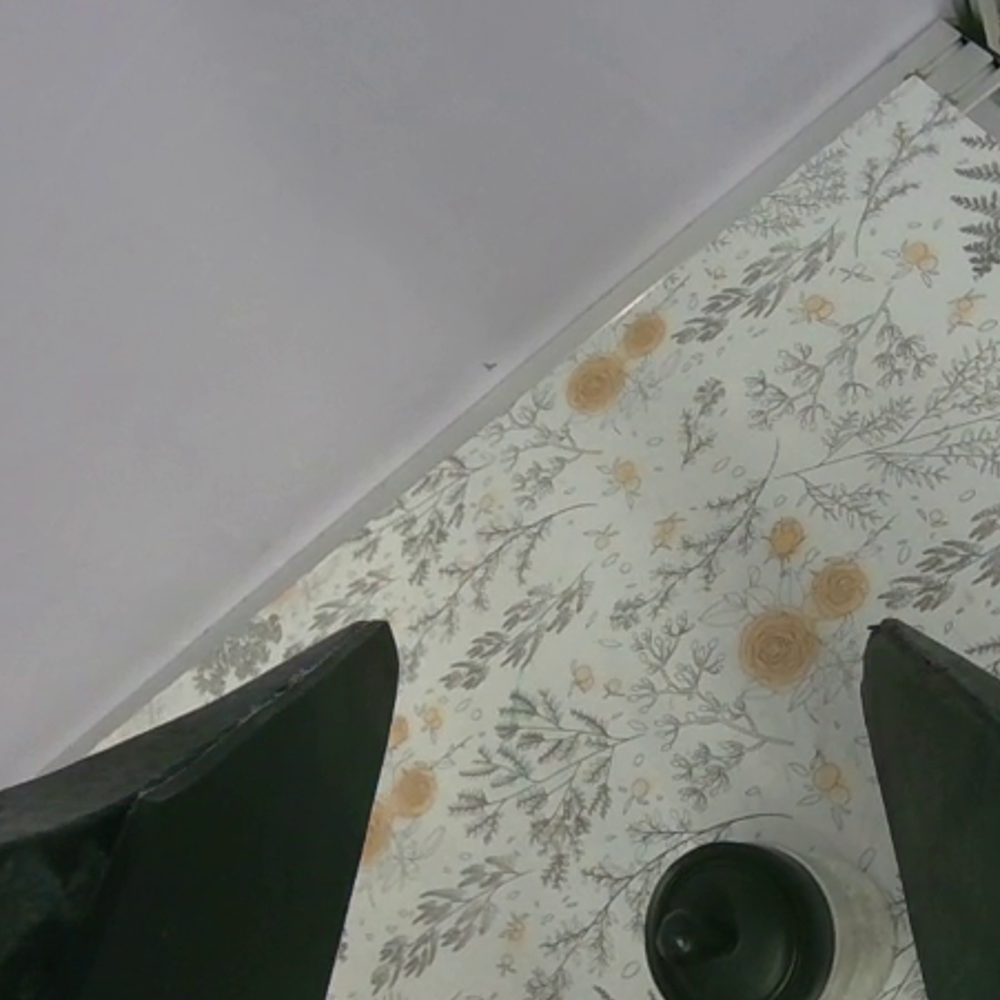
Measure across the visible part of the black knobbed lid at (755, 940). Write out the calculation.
True span ≈ 6.3 cm
Endpoints: (646, 940), (832, 940)
Span in the image = 832 − 646 = 186 px
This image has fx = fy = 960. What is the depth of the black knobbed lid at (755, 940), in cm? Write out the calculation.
Depth = focal length × true span / span in the image = 960 × 6.3 / 186 = 32.5 cm
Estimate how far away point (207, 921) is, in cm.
8.6
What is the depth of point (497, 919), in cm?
48.3
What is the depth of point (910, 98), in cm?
53.9
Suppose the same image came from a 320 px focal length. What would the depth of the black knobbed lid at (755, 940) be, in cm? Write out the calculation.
Depth = focal length × true span / span in the image = 320 × 6.3 / 186 = 10.8 cm
